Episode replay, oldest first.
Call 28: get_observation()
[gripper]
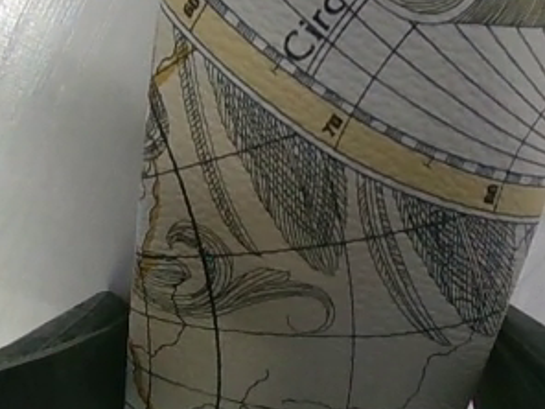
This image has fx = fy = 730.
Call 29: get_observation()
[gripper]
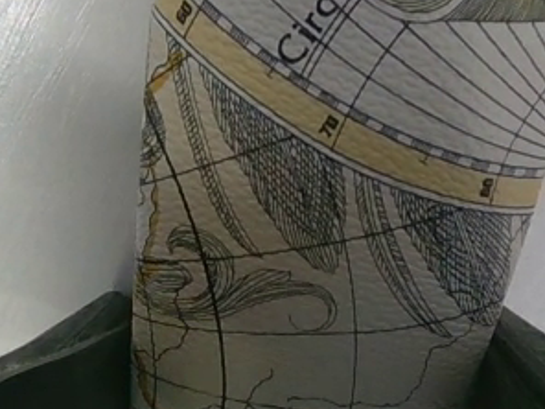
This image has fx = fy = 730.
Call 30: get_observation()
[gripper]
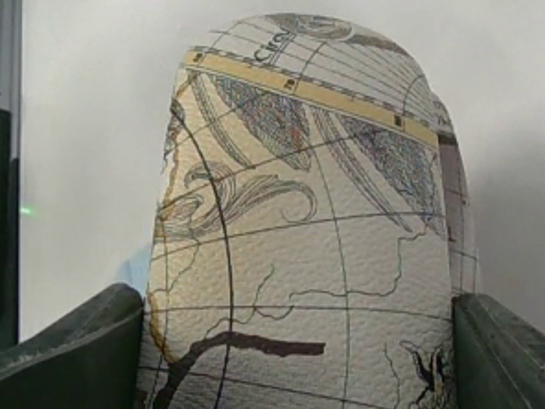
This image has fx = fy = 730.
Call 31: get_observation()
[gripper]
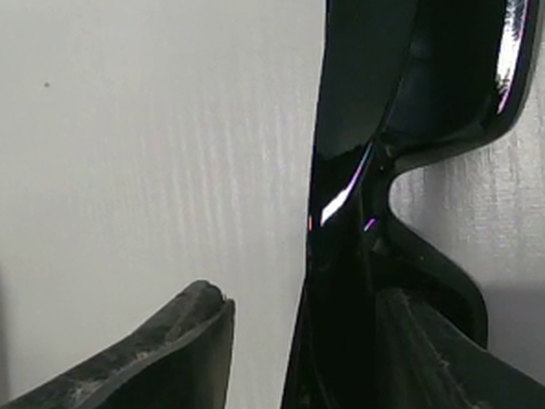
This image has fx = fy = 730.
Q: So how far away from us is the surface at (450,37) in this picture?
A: 12.5 cm
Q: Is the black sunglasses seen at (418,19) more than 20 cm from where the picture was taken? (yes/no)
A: no
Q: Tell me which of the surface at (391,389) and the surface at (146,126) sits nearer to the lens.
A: the surface at (391,389)
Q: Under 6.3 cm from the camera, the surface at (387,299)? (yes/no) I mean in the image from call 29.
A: no
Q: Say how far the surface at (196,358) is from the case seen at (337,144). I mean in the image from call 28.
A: 4.0 cm
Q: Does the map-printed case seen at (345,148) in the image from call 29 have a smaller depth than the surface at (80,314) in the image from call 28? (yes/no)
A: yes
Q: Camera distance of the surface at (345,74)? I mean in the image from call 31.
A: 12.6 cm
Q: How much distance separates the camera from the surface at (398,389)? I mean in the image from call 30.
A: 12.6 cm
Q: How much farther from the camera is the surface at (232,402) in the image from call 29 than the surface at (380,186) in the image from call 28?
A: 2.0 cm
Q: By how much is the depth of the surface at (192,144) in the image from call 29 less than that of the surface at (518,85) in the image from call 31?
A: 2.6 cm
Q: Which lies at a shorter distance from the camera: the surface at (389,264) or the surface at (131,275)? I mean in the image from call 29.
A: the surface at (389,264)
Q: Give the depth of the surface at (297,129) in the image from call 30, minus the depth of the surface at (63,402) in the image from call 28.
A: 4.0 cm
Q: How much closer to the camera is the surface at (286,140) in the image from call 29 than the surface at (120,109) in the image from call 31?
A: 10.5 cm
